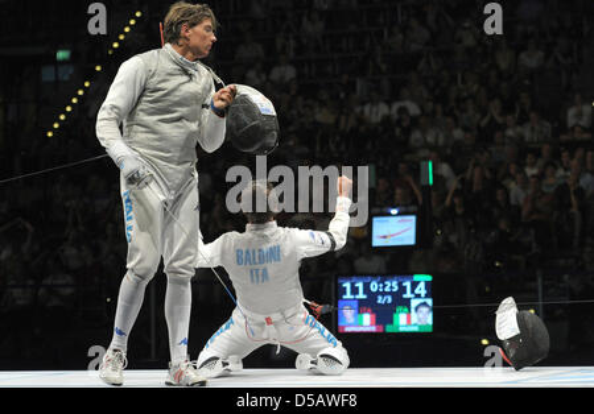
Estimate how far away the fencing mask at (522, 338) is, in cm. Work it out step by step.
Opposite edges: (506, 297), (536, 364)
Actual size ≈ 35.2 cm
Apparent size = sqrt((536 - 506)^2 + (364 - 297)^2) = 73 px
Focal length ≈ 1710 px
Depth = focal length * actual size / apparent size = 1710 * 35.2 / 73 = 824.5 cm
